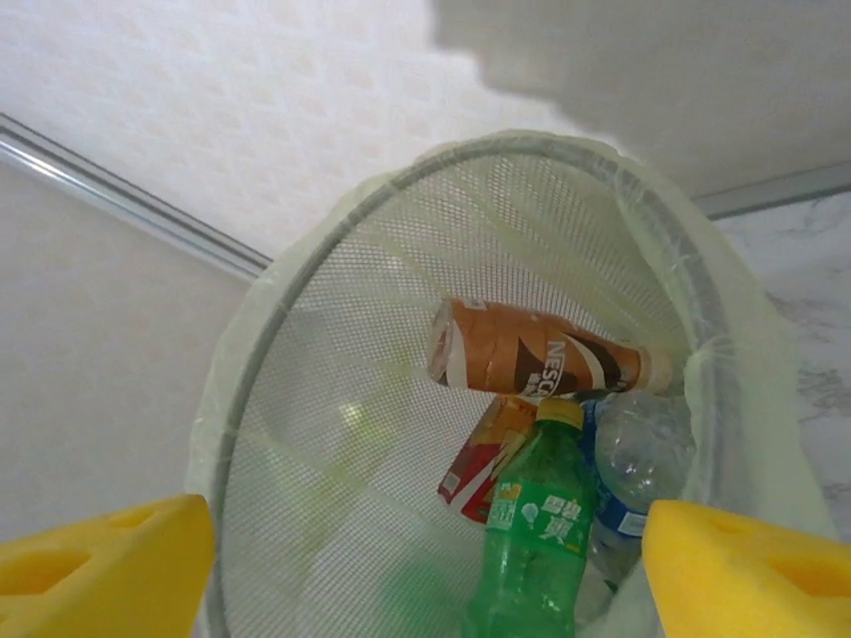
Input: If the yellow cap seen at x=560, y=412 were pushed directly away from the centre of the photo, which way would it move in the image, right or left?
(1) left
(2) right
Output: 2
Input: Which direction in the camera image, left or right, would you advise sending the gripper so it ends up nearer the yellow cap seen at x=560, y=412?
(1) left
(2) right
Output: 2
